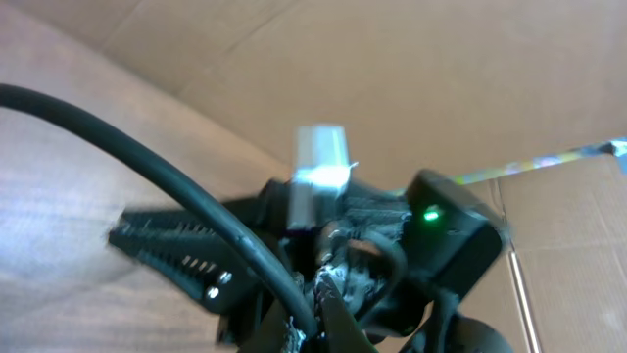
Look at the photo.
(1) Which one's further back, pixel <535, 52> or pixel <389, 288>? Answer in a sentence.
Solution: That would be pixel <535, 52>.
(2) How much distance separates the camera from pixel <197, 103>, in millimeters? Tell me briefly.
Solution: Close to 680 mm.
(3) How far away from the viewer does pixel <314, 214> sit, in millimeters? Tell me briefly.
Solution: About 144 mm.
